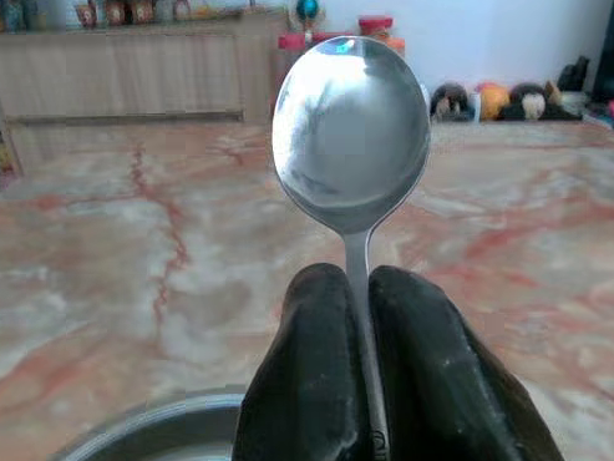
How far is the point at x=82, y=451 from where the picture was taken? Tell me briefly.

The point at x=82, y=451 appears at a camera distance of 200 mm.

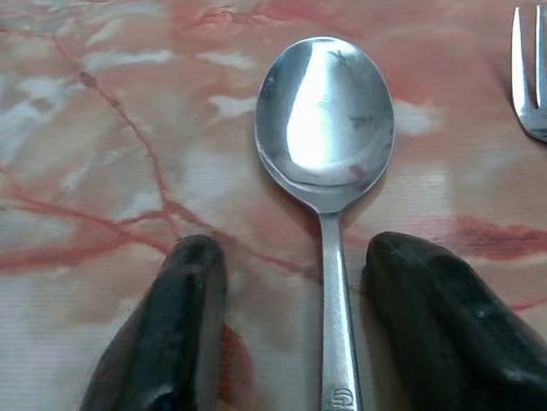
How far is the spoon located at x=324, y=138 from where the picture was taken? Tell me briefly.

The spoon located at x=324, y=138 appears at a camera distance of 125 mm.

